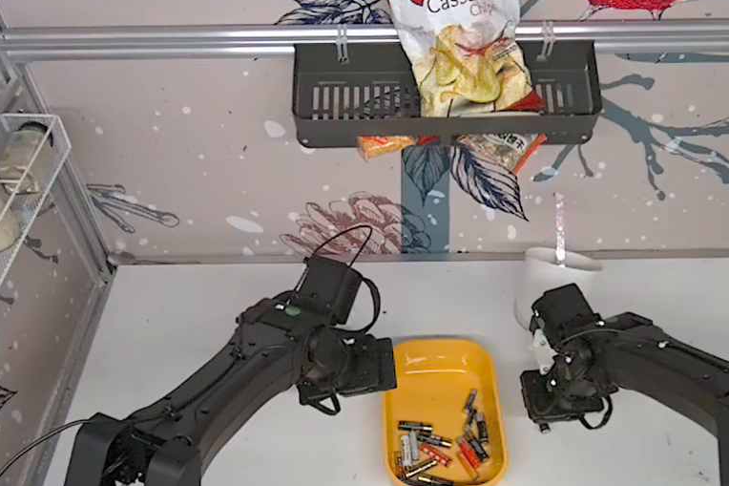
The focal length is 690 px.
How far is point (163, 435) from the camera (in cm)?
51.5
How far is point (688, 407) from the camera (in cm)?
63.0
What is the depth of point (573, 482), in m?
0.96
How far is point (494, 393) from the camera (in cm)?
97.2
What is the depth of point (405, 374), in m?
1.04
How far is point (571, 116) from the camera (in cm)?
95.0
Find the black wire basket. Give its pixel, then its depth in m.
(340, 99), 1.084 m
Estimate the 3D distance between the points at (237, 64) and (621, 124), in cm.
60.5
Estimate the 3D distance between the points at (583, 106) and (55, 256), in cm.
86.3
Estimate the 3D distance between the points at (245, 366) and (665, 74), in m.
0.80
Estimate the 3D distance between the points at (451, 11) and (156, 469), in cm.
64.1
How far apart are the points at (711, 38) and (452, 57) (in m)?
0.39
